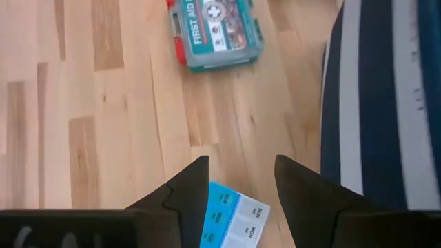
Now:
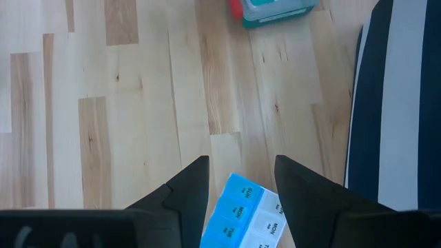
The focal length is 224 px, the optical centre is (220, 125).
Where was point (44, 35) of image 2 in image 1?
[38, 64]
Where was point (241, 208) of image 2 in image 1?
[219, 214]
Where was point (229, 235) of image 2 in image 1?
[209, 241]
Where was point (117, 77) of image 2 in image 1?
[104, 98]
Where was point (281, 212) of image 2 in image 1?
[258, 216]
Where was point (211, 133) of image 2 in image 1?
[191, 145]
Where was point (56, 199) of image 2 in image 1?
hidden
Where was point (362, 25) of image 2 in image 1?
[325, 41]
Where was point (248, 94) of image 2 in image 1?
[225, 108]
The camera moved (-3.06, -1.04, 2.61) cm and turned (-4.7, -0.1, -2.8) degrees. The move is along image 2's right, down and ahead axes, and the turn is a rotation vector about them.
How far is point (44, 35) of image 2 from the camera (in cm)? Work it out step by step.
In image 1: (38, 64)
Lens distortion: small
With the camera's turn undone = (38, 64) rotated by (4.7, 0.1, 2.8) degrees = (37, 35)
Disparity in x = 37 - 44 = -7 px, too small to triangulate
Depth: about 31.5 cm
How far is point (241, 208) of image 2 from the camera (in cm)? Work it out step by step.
In image 1: (219, 214)
Lens distortion: small
With the camera's turn undone = (219, 214) rotated by (4.7, 0.1, 2.8) degrees = (216, 193)
Disparity in x = 216 - 241 = -25 px
Pixels from centre = 216 - 220 = -4 px
Depth = (focal length * move right - pixels from centre * move ahead) / disparity = (224 * (-3.06) - (-4) * 2.61) / (-25) = (-685.44 - (-10.44)) / (-25) = -675 / (-25) = 27.0 cm
